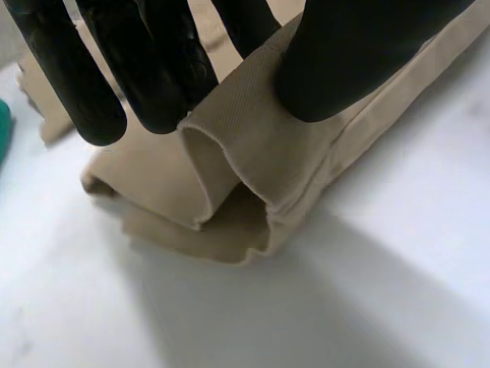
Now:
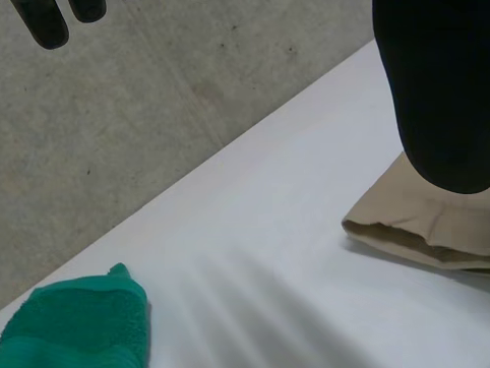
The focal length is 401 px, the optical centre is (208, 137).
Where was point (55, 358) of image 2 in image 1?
out of view
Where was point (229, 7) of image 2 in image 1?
out of view
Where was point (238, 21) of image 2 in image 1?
out of view
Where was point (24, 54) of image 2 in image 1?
out of view
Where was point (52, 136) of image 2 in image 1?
out of view
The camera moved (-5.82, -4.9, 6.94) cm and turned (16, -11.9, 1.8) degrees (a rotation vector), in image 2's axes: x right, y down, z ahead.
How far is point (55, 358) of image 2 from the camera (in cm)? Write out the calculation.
Same point in image 1: out of view, so can't triangulate
Depth by eye ≈ 33.0 cm
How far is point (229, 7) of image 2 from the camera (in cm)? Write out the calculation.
Same point in image 1: out of view, so can't triangulate
Depth by eye ≈ 69.9 cm
